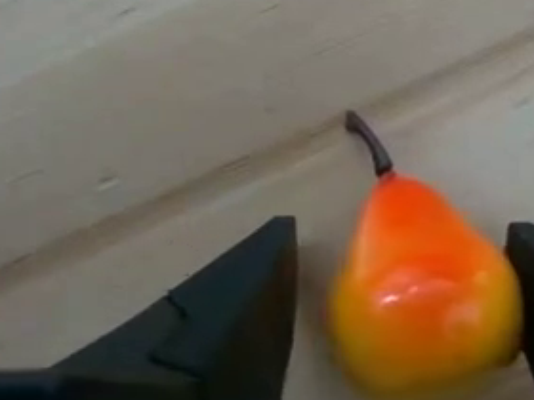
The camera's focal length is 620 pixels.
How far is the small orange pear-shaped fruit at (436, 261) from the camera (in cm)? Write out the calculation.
Physical size ≈ 2.5 cm
Opposite edges: (345, 253), (511, 268)
Apparent size = √((511 − 345)² + (268 − 253)²) = 167 px
Depth = focal length × physical size ÷ apparent size = 620 × 2.5 ÷ 167 = 9.3 cm
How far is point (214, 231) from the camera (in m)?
0.11
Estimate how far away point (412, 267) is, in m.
0.09
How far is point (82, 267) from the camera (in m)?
0.11
